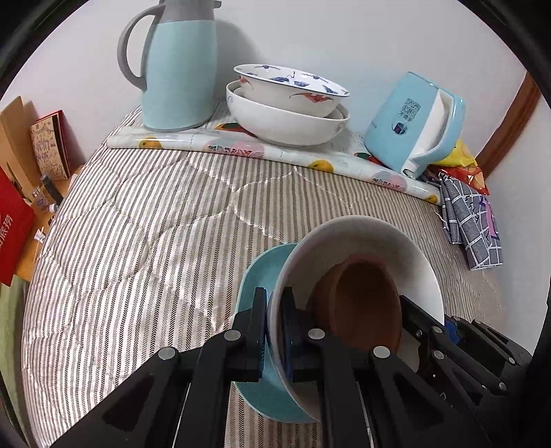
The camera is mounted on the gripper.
(1) Can you tell how far the point at 173,261 is from the camera in meters? Number only.
Solution: 0.184
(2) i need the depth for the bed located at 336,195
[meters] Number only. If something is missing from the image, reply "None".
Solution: None
(3) depth from camera for the brown bowl located at 362,300
[meters] Number only. If something is missing from the image, reply "None".
Solution: 0.126
(4) How far into the scene is the point at 256,185, counting from the camera in meters? Number only.
Solution: 0.251
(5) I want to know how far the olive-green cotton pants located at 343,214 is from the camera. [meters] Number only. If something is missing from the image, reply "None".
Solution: None
(6) At which pixel can you see a teal plate, and how far away, in meters? If something is missing from the image, reply "None".
Solution: 254,276, 0.157 m
(7) Guess how far the white bowl located at 362,238 is from the lens. [meters] Number only. If something is missing from the image, reply "None".
Solution: 0.127
